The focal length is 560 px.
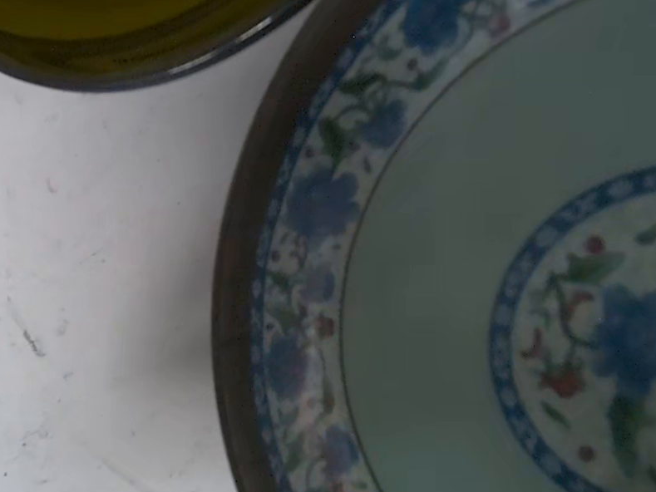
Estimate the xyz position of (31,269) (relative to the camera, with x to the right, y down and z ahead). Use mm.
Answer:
(-75, 6, 132)

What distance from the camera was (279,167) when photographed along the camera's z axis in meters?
0.10

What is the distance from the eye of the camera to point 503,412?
0.324 ft

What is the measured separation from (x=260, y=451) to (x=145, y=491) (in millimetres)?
45

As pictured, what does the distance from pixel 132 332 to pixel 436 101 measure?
80mm

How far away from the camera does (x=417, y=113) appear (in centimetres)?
9.8

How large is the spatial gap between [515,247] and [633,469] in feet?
0.12

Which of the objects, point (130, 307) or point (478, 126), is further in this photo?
point (130, 307)

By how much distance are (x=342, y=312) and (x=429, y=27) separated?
46 mm

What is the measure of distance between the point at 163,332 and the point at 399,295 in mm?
55

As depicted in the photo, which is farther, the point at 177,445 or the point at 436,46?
the point at 177,445

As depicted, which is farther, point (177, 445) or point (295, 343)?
point (177, 445)

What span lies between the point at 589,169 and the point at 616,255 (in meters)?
0.01

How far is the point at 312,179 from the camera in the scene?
9.8 centimetres

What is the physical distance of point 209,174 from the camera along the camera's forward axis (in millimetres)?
118

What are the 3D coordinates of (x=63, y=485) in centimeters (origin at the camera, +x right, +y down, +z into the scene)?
(-6.8, 5.8, 13.2)

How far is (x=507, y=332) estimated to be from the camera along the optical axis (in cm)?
9.8

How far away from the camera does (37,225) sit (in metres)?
0.13

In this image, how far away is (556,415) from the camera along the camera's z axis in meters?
0.10

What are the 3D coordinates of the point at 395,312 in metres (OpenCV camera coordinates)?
(0.011, 0.011, 0.101)

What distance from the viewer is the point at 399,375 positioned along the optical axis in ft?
0.33
